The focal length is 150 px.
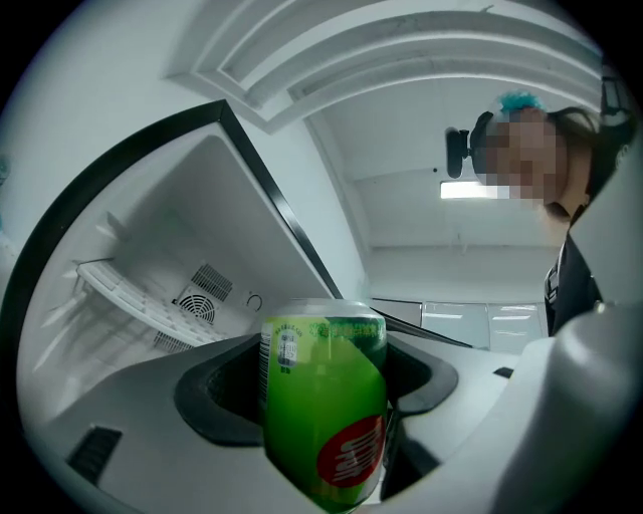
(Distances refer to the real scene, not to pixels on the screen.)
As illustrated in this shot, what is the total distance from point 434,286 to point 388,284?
79.8 centimetres

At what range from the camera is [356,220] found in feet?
7.998

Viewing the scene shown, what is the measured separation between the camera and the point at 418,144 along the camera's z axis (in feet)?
4.357

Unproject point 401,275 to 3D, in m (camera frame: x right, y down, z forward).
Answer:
(1.445, 0.313, 2.530)

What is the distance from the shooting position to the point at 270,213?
158 millimetres

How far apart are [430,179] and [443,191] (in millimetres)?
574

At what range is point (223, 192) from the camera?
0.148 m

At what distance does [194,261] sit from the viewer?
245mm

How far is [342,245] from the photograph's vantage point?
1622mm

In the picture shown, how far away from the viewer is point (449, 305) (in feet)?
6.439

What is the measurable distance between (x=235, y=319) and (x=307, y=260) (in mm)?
258

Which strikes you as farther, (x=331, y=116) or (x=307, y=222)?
(x=331, y=116)

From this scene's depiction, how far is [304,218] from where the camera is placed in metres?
1.034

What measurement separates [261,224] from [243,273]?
216 mm

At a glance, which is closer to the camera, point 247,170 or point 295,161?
point 247,170

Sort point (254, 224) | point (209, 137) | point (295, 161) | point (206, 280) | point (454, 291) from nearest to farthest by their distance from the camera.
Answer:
point (209, 137) → point (254, 224) → point (206, 280) → point (295, 161) → point (454, 291)

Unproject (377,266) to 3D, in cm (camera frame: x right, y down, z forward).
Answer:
(109.4, 16.3, 283.9)
